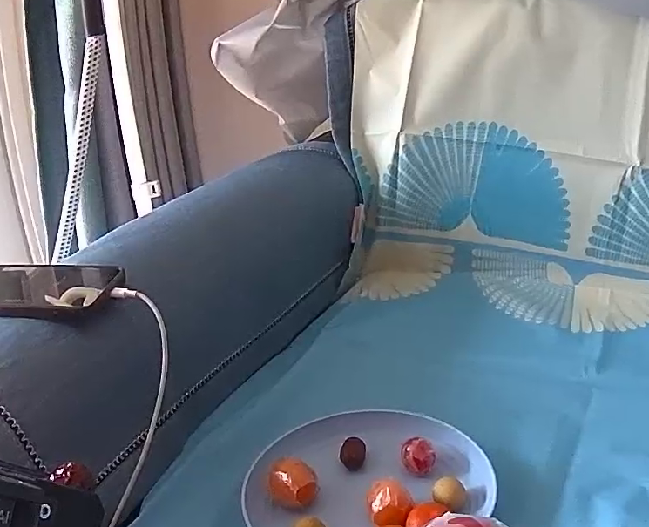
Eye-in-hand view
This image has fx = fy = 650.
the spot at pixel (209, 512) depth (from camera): 490 mm.
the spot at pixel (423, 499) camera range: 484 mm.
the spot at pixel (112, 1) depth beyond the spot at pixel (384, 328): 178 mm.
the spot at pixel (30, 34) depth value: 1041 mm.
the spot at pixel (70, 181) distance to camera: 957 mm.
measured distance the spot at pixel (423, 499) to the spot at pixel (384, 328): 293 mm.
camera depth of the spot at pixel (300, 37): 943 mm.
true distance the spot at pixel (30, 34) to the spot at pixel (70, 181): 332 mm.
